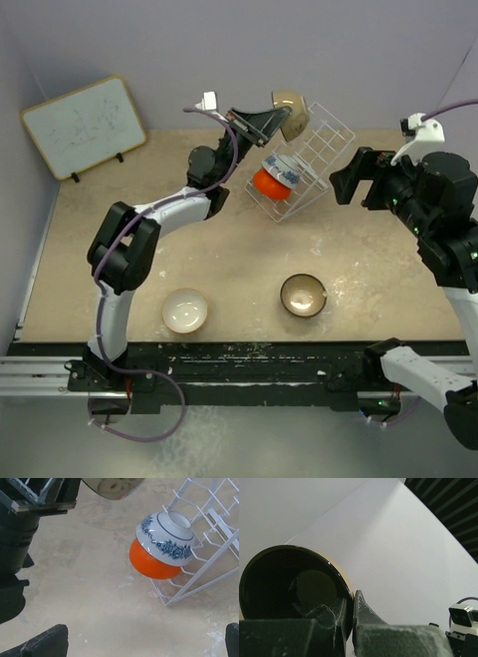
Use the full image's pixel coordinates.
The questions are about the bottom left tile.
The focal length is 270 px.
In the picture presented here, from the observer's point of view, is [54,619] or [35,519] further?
[54,619]

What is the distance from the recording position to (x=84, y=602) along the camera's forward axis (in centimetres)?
63.4

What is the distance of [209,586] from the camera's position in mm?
539

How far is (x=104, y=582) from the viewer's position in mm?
639

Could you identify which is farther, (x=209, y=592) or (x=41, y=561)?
(x=41, y=561)

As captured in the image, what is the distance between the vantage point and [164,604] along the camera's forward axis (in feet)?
1.828

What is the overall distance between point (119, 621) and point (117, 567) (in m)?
0.136

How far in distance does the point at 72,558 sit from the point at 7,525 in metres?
0.396

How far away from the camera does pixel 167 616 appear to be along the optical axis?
1.784 ft

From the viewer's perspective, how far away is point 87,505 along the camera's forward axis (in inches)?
30.47

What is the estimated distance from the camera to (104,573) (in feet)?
2.135

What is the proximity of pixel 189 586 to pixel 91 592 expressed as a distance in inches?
9.15

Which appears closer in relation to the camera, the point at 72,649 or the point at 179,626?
the point at 179,626

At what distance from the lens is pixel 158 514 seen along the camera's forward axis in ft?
1.569

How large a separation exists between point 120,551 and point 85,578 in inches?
4.27

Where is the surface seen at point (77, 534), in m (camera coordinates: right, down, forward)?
(-0.109, -0.085, 0.740)

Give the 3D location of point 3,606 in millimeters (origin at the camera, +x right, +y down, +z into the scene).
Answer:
(-154, 53, 366)
